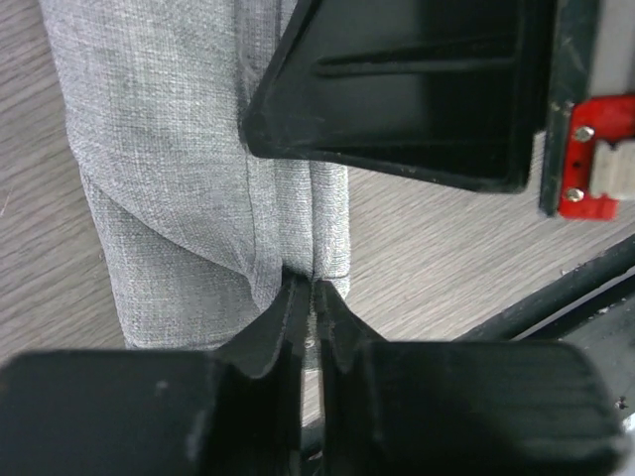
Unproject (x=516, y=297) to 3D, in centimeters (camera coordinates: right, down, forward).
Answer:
(10.2, 3.0, 19.9)

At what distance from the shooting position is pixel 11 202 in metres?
0.121

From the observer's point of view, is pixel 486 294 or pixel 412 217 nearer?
pixel 412 217

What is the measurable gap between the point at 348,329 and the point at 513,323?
0.157 meters

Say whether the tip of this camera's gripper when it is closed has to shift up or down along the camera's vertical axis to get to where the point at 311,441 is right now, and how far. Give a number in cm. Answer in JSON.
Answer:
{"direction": "down", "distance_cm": 8.9}

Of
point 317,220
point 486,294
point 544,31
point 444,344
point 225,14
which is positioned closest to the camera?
point 444,344

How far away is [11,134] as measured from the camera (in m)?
0.115

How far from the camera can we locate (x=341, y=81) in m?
0.091

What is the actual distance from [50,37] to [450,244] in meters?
0.160

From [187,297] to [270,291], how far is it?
0.028m

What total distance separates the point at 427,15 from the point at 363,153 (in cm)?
3.3

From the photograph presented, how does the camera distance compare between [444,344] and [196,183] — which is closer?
[444,344]

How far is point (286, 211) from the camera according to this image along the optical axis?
0.426 ft

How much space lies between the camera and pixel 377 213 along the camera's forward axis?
15.8cm

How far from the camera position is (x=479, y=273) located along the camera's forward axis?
0.186m

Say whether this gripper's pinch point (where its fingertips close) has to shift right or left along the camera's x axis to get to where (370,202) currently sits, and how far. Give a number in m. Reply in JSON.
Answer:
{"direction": "right", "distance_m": 0.024}

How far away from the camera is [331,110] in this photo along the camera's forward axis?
0.097 meters

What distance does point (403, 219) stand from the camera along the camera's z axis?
0.534 ft

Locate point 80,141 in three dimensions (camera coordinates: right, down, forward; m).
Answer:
(-0.067, -0.028, 0.109)

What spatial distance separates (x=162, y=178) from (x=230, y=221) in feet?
0.079

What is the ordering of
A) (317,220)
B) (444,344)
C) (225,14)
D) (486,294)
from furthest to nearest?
(486,294), (317,220), (225,14), (444,344)

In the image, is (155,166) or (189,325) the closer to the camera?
(155,166)

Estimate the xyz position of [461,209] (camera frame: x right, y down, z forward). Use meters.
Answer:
(0.062, -0.013, 0.169)

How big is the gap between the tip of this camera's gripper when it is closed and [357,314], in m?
0.037

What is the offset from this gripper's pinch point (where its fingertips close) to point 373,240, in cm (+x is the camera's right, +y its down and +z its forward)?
(2.6, -1.8, 1.3)

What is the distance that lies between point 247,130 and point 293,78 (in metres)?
0.023

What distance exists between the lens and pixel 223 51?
0.113 meters
